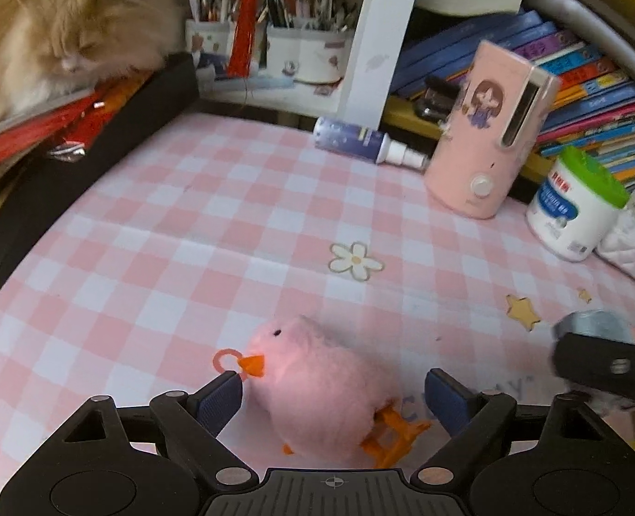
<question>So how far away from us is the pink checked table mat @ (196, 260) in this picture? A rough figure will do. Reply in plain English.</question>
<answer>22 cm from the camera.</answer>
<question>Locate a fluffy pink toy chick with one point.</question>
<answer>(321, 389)</answer>
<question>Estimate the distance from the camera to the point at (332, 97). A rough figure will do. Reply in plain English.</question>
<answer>47 cm, roughly.</answer>
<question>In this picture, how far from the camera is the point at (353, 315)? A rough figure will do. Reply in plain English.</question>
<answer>Roughly 21 cm.</answer>
